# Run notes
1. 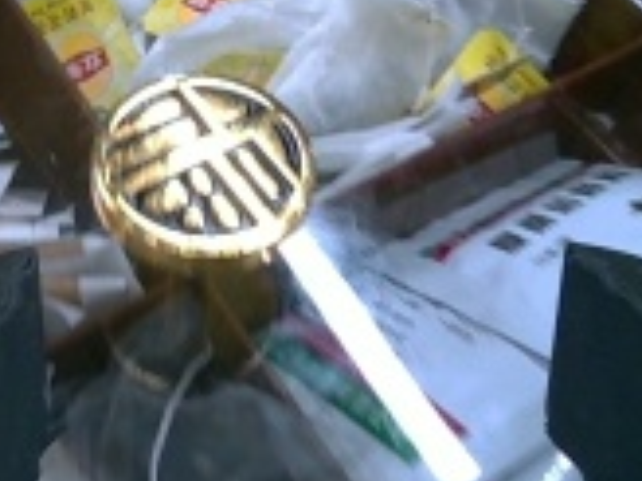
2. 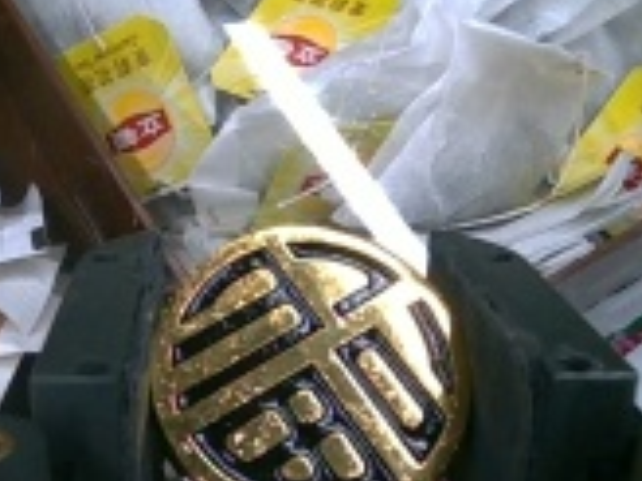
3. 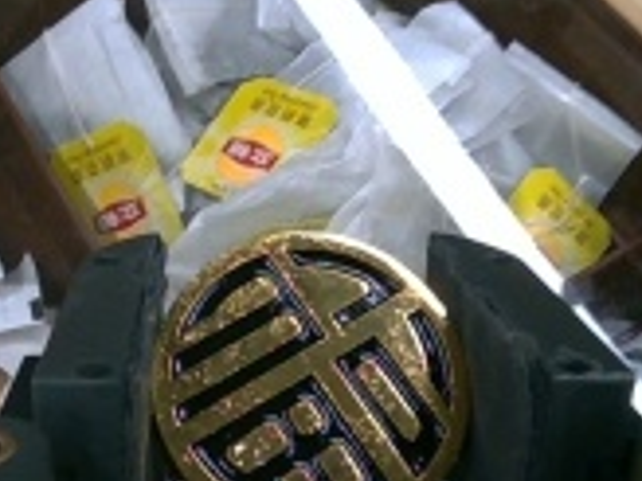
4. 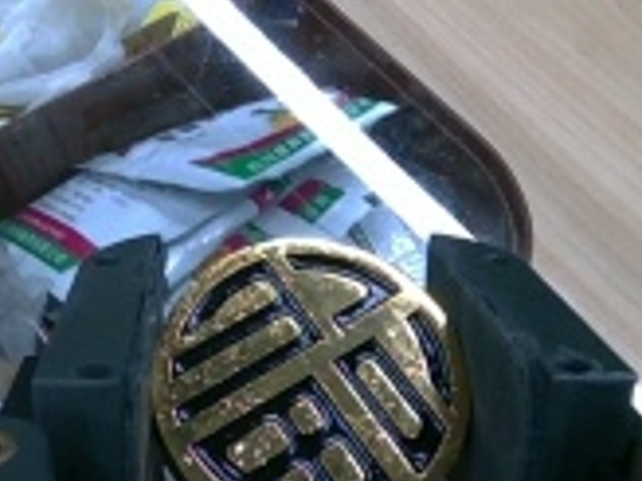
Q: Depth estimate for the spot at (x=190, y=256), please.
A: 22.7 cm
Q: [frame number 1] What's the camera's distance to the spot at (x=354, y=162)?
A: 17.9 cm
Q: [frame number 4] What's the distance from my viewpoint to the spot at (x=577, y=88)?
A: 35.3 cm
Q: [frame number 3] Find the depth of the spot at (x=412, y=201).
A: 18.3 cm
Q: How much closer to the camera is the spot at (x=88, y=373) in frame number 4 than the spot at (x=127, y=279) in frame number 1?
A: 8.2 cm
